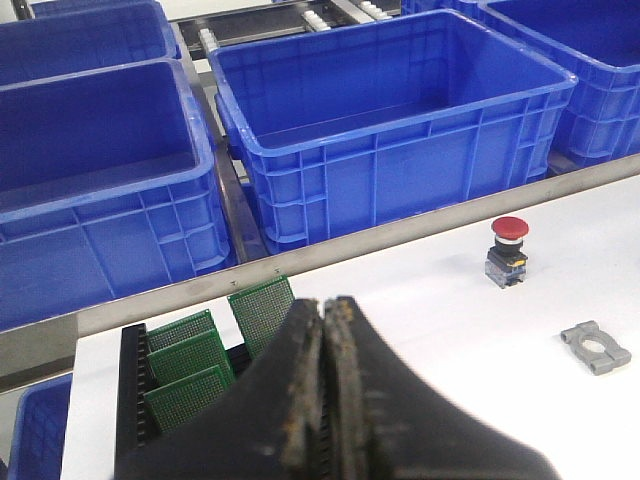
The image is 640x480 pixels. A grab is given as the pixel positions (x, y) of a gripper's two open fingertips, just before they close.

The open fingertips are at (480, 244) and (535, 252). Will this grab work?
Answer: Yes

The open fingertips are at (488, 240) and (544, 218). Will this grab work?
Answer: No

